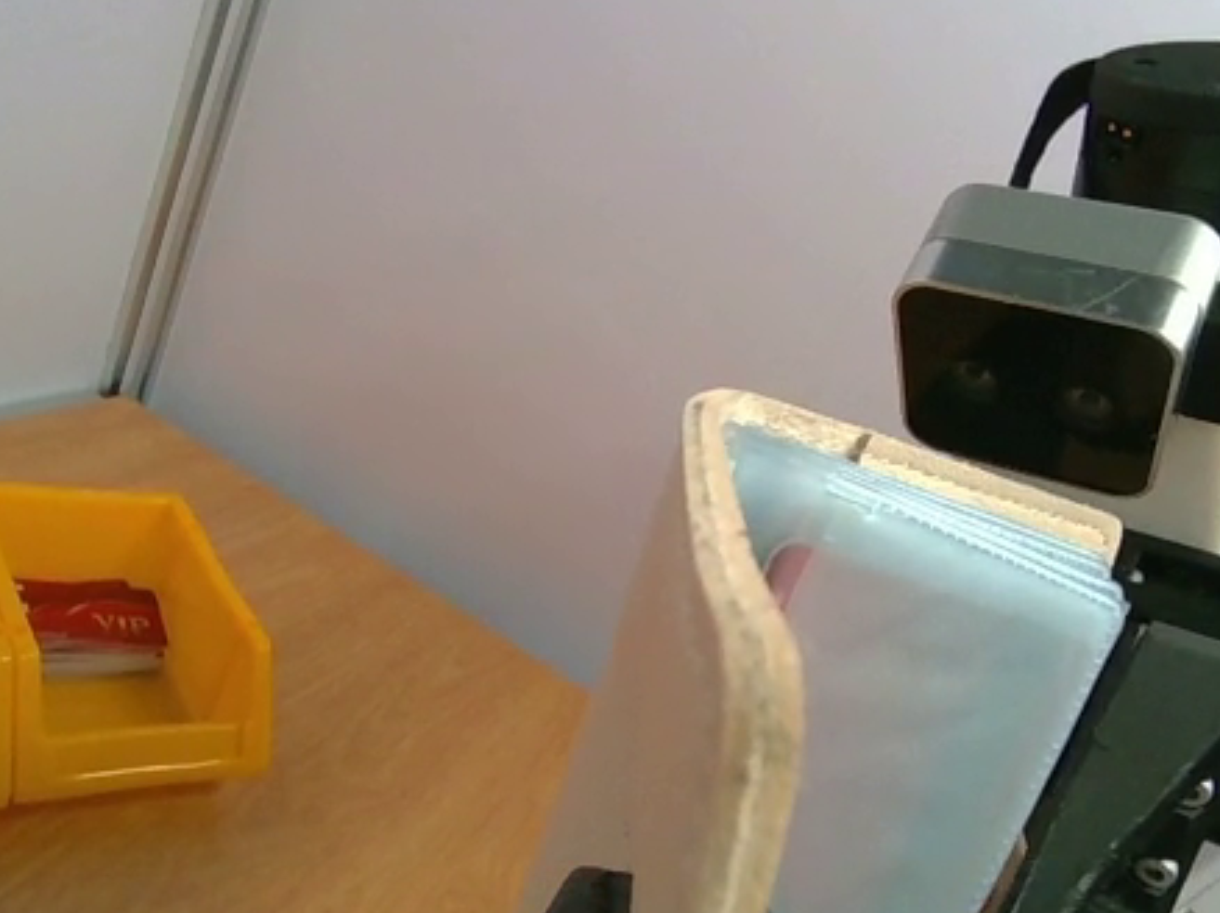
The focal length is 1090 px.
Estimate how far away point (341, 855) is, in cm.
56.9
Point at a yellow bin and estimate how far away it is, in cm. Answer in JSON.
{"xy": [90, 527], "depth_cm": 60.8}
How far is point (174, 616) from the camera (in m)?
0.618
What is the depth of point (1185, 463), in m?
0.179
